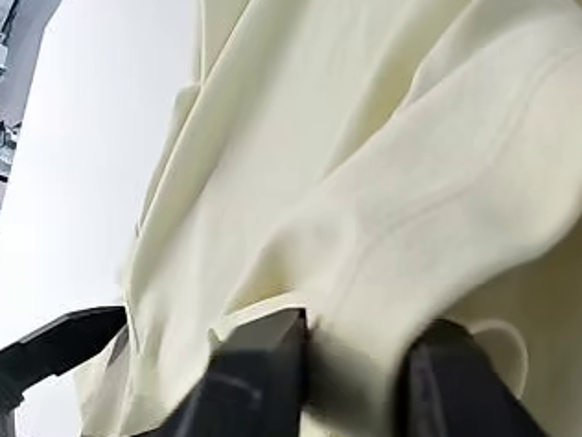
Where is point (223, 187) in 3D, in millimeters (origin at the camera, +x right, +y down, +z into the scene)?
(-31, -14, 271)

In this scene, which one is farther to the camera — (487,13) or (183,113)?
(183,113)

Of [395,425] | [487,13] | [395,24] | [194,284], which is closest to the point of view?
[395,425]

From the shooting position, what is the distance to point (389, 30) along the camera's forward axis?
19.6cm

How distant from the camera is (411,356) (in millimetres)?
77

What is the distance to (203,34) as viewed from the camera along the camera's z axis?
31.2 centimetres

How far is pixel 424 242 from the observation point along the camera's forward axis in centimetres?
9.0

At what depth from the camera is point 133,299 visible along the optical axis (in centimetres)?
30.0

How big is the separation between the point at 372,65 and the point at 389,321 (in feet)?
0.43

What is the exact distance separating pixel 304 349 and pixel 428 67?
85 millimetres

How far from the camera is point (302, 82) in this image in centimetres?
23.6

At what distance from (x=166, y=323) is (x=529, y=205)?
0.730ft

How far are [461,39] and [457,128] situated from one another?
4.0 cm

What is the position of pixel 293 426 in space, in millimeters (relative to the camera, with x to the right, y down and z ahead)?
(0, 28, 72)

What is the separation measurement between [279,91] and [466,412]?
0.668 ft

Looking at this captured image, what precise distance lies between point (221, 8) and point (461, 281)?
256mm

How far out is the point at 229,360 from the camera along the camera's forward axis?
0.239ft

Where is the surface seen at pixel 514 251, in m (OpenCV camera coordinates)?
(0.035, 0.005, 0.083)

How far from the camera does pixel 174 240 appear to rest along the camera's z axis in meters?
0.29

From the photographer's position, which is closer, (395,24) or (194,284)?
(395,24)

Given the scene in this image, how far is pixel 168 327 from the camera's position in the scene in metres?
0.28

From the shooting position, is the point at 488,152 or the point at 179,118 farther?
the point at 179,118

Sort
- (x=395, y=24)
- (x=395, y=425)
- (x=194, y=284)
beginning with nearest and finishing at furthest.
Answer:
(x=395, y=425)
(x=395, y=24)
(x=194, y=284)
